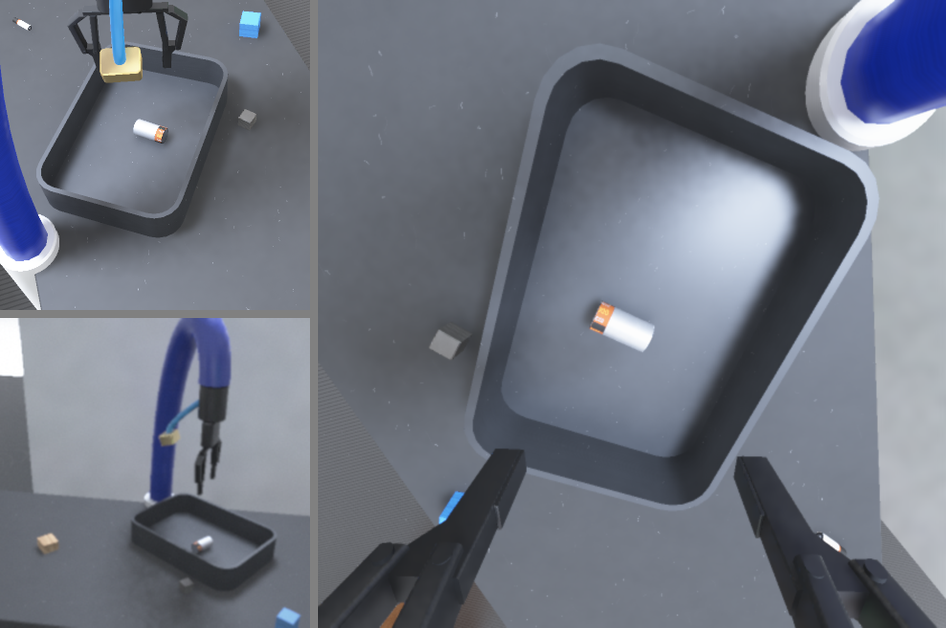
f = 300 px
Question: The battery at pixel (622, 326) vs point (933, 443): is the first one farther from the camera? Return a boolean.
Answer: false

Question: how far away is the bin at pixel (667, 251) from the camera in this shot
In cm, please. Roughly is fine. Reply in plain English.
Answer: The depth is 25 cm.

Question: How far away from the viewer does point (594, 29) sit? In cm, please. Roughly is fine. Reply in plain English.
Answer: I'd say 20 cm.

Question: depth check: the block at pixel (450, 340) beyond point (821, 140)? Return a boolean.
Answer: true

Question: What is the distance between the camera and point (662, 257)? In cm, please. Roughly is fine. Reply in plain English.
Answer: Maybe 25 cm.

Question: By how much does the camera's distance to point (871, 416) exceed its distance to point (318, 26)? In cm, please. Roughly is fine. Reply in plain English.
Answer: 10 cm.

